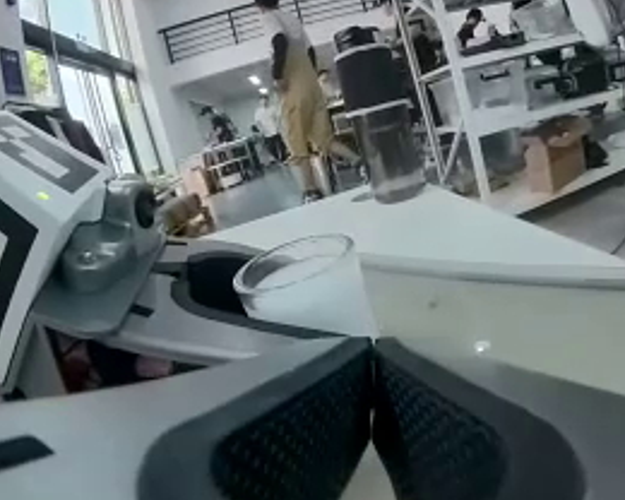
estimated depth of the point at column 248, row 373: 10 centimeters
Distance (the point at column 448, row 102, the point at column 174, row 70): 484 centimeters
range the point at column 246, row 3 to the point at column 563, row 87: 482 centimeters
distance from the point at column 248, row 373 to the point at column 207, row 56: 604 centimeters
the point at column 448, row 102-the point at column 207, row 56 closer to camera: The point at column 448, row 102
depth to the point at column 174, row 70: 523 centimeters
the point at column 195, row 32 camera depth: 495 centimeters
